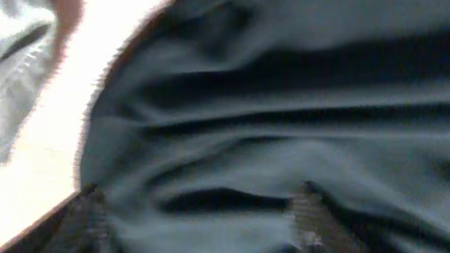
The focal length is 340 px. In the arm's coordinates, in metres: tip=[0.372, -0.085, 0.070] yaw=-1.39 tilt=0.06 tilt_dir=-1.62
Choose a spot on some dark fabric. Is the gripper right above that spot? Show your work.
Dark fabric: pixel (328, 73)
Going straight down, the gripper lands at: (189, 84)
Gap right in the picture ≈ 0.065 m
Gap up in the picture ≈ 0.004 m
Picture right, in the arm's axes = (cos(yaw), sin(yaw)) = (cos(-1.39), sin(-1.39)) = (0.180, -0.984)
Picture up, in the arm's axes = (-sin(yaw), cos(yaw)) = (0.984, 0.180)
Move = gap right × picture right + gap up × picture up = 0.065 × (0.180, -0.984) + 0.004 × (0.984, 0.180) = (0.016, -0.063) m
New position = tip + move = (0.372, -0.085) + (0.016, -0.063) = (0.388, -0.148) m
Distance to move = √(0.016² + (-0.063)²) = 0.065 m
Lined up (within 0.02 m)? 0.065 ≥ 0.02, so no
